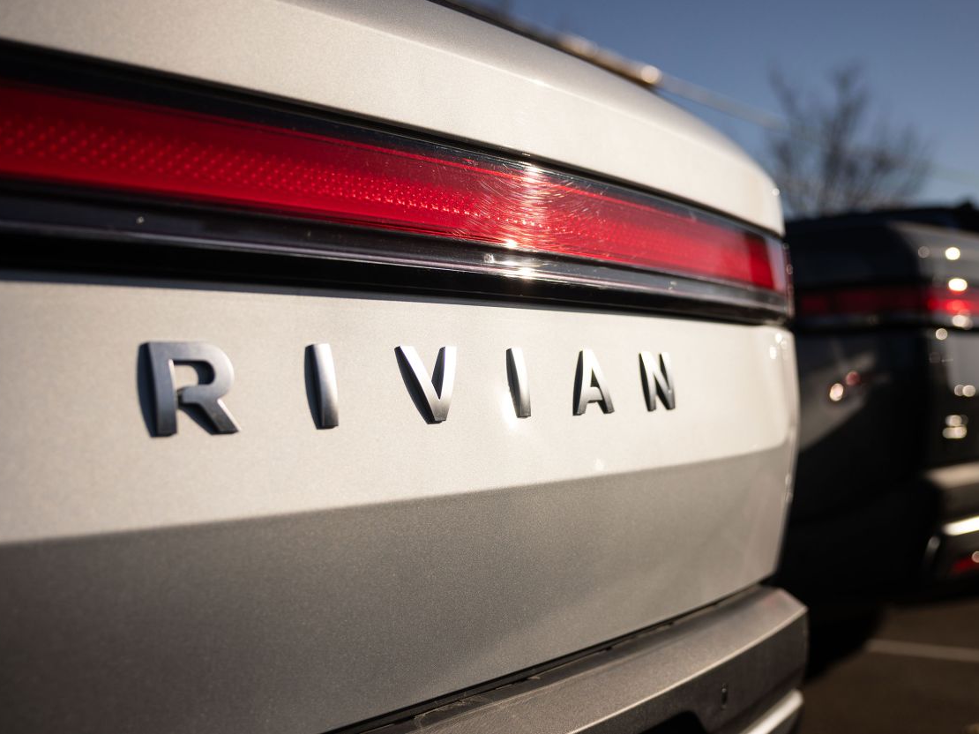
The camera's distance to the dark gray pickup truck at (936, 402) is greater than its distance to the spot at (271, 625) by 1.49 metres.
The camera's distance to the spot at (494, 401) is greater than its distance to the spot at (37, 601) by 0.24 metres.
The spot at (140, 595) lies at roughly 1.59 metres from the camera.
The dark gray pickup truck at (936, 402) and the spot at (271, 625) are 1.92 metres apart.
Between the spot at (494, 401) and the spot at (140, 595), the distance is 0.49 metres.
